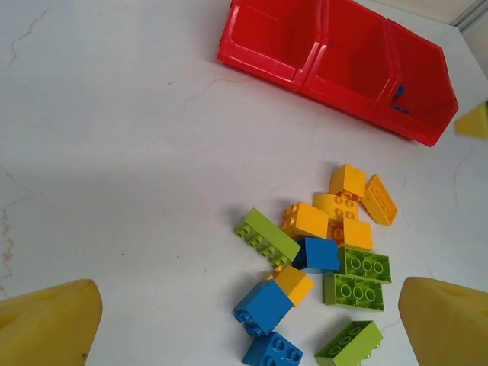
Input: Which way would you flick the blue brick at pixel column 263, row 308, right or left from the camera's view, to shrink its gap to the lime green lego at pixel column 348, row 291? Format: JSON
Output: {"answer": "right"}
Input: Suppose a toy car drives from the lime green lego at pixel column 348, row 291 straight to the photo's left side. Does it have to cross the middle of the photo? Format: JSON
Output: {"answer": "yes"}
